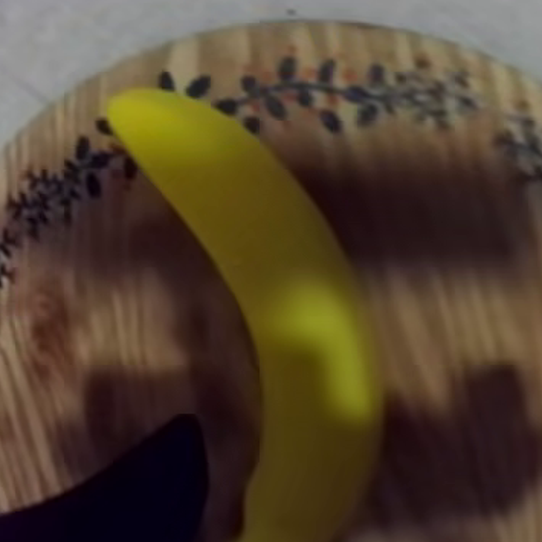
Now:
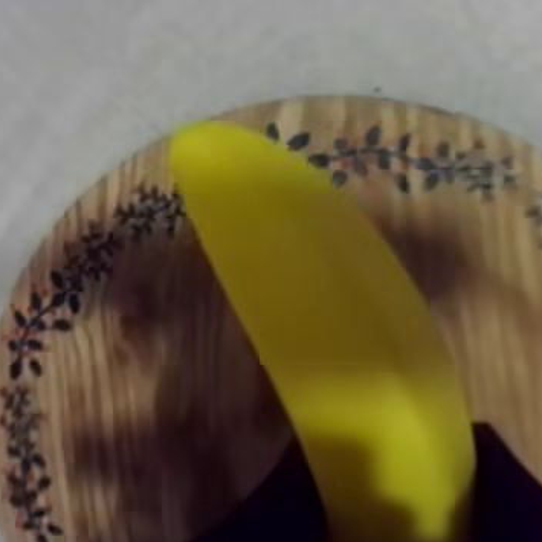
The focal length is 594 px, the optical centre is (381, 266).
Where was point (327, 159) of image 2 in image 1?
[234, 104]
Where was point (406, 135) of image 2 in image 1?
[329, 61]
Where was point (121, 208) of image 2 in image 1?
[12, 199]
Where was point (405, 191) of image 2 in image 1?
[336, 130]
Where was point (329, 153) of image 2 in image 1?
[235, 96]
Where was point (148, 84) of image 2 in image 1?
[30, 51]
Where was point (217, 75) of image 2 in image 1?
[102, 26]
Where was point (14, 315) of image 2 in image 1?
out of view
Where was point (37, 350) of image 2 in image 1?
out of view
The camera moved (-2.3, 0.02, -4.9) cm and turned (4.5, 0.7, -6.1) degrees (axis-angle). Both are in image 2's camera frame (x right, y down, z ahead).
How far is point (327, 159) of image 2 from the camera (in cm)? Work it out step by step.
Match in image 1: (234, 104)
Lens distortion: too large to triangulate
Estimated depth ≈ 22.1 cm
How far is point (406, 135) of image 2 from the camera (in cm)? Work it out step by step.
Match in image 1: (329, 61)
Lens distortion: too large to triangulate
Estimated depth ≈ 22.3 cm
